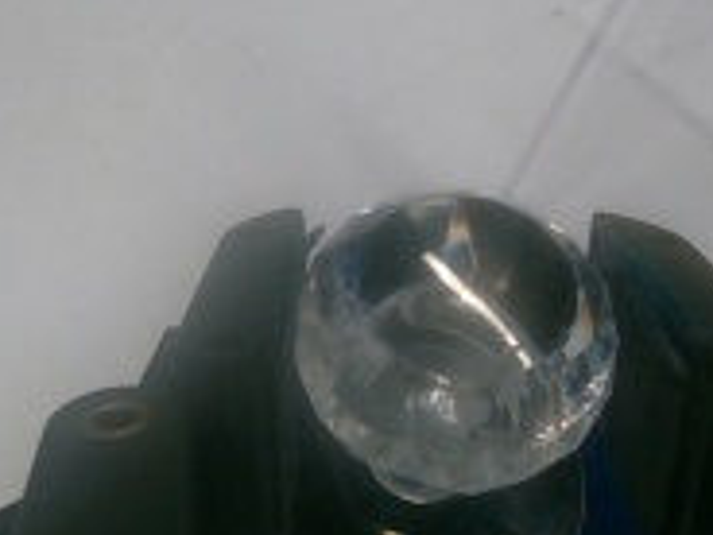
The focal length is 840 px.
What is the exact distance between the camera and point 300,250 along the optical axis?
0.327 feet

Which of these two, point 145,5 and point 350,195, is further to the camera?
point 145,5

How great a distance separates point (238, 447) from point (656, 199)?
0.149 m

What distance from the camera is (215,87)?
21.5cm

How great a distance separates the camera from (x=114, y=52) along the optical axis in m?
0.221

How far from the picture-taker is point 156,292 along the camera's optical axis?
180mm

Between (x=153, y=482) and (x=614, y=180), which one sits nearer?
(x=153, y=482)

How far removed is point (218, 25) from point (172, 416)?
17.4cm

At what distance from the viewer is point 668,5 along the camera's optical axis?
0.240 m

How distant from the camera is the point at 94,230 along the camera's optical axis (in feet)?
0.618

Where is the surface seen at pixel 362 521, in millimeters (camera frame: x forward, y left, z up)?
(106, -1, -32)

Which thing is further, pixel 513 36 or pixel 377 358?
pixel 513 36

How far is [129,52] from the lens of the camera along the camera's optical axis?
0.726 ft

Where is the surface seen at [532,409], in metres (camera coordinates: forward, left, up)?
(0.082, -0.017, -0.014)

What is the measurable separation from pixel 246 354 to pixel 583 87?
167 millimetres

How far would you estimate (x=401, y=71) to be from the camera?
220mm

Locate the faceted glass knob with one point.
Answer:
(451, 335)

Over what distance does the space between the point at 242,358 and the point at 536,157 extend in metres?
0.142
